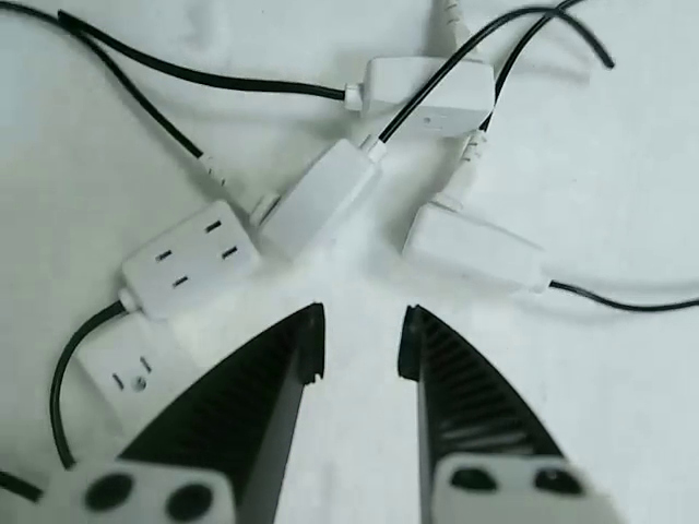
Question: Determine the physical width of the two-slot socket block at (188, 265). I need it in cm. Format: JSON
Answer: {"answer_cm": 3.2}

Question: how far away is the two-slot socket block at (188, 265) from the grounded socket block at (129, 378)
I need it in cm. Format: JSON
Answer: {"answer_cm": 4.8}

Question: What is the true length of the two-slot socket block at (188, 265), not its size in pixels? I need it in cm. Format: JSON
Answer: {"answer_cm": 5.2}

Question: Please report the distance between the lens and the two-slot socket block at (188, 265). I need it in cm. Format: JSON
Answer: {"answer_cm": 20.5}

